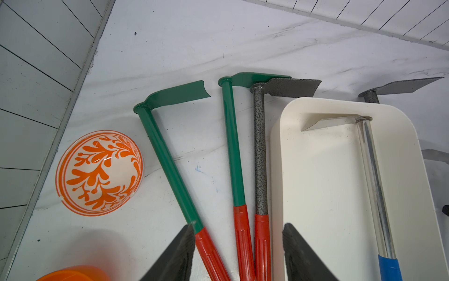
- Hit the orange-patterned plate @ column 100, row 167 from its left side, as seen in the image: would it move toward the picture's middle?
- yes
- Would the orange-patterned plate @ column 100, row 167 mostly fit inside a crop of the image's left half?
- yes
